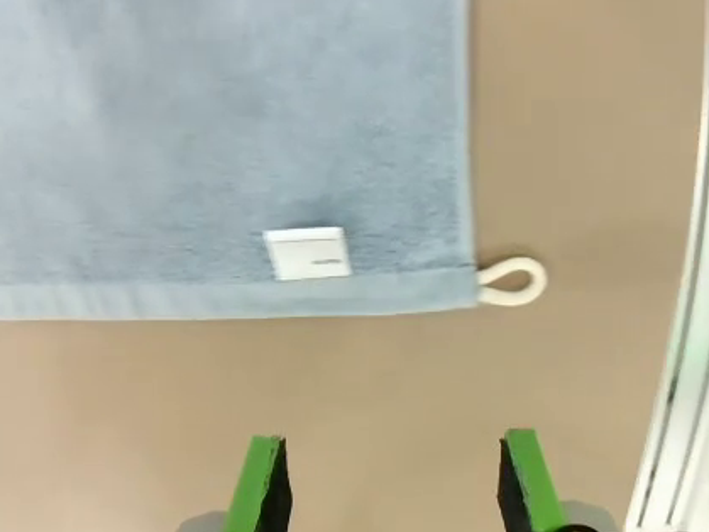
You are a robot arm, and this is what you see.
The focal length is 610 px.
<question>Quick one: depth of point (320, 112)? Use m. Answer in a sentence.</question>
<answer>In camera coordinates, point (320, 112) has a depth of 0.252 meters.</answer>
<question>How far back from the lens is the small white label at (307, 253)? Use m. Answer in a sentence.</question>
<answer>From the lens, the small white label at (307, 253) is about 0.271 meters away.</answer>
<question>From the camera's viewpoint, is point (560, 290) closer in than point (58, 470)? (yes/no)</question>
<answer>yes</answer>
<question>How far off is point (528, 182) from whoever took this picture? Use m. Answer in a sentence.</question>
<answer>Relative to the camera, point (528, 182) sits at a depth of 0.254 meters.</answer>
